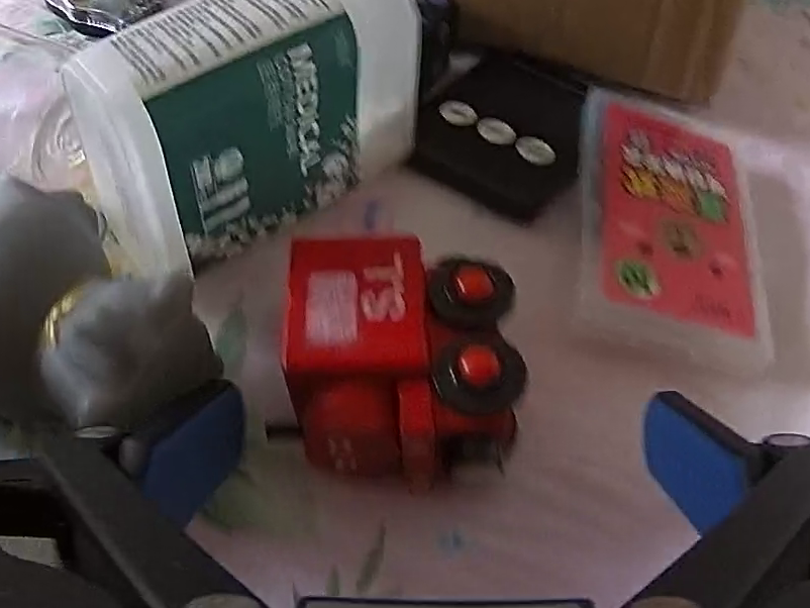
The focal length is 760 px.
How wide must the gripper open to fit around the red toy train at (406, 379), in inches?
1.9 inches

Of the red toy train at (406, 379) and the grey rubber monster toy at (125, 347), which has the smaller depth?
The grey rubber monster toy

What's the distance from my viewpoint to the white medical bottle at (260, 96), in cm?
16.6 centimeters

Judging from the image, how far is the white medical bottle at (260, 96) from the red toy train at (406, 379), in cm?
7.1 centimeters

